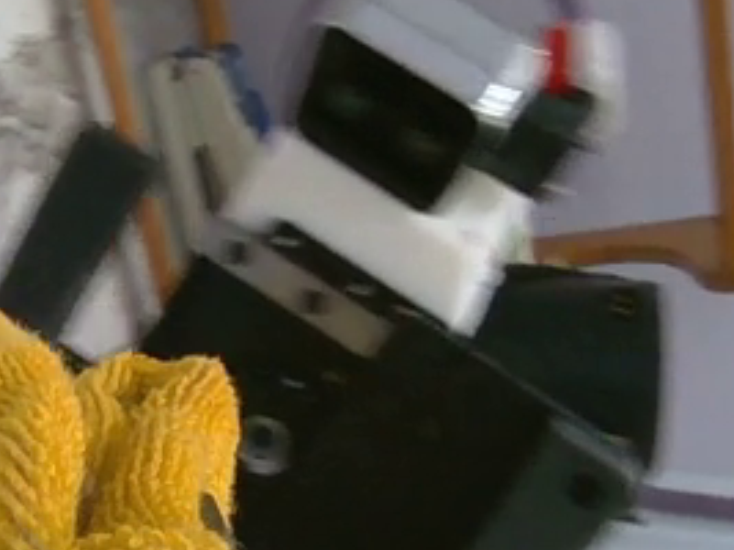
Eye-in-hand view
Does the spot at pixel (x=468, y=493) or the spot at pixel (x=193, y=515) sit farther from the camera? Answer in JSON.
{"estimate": "spot at pixel (x=468, y=493)"}

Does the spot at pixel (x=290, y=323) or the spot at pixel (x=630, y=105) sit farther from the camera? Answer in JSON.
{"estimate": "spot at pixel (x=630, y=105)"}

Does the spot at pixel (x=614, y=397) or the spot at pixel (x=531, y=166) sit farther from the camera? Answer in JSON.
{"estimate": "spot at pixel (x=614, y=397)"}

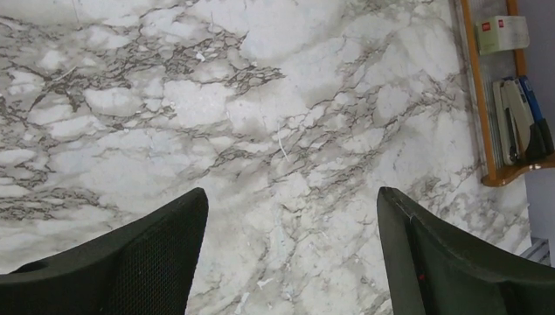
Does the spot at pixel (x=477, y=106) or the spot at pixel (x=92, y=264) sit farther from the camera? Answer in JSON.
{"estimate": "spot at pixel (x=477, y=106)"}

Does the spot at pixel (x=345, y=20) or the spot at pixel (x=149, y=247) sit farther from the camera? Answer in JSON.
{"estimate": "spot at pixel (x=345, y=20)"}

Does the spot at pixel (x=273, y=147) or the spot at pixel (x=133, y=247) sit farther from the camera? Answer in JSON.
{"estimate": "spot at pixel (x=273, y=147)"}

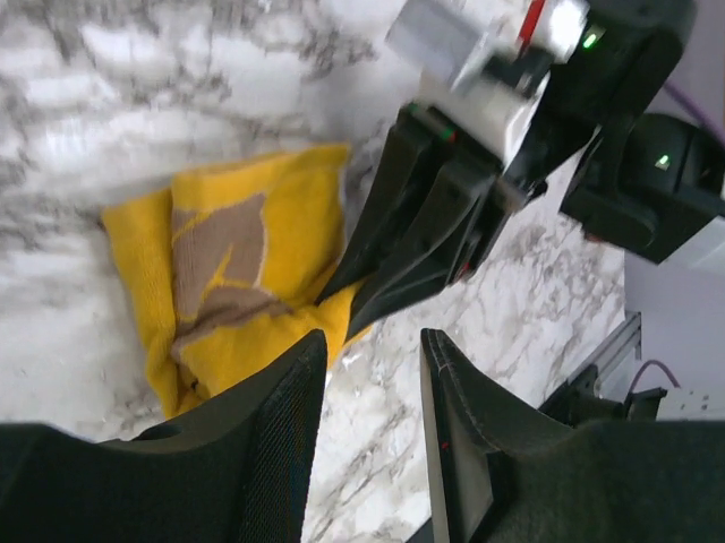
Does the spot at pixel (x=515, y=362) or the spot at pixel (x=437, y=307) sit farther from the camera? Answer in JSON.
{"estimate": "spot at pixel (x=515, y=362)"}

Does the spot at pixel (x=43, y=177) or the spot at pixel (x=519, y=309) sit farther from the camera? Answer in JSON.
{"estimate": "spot at pixel (x=519, y=309)"}

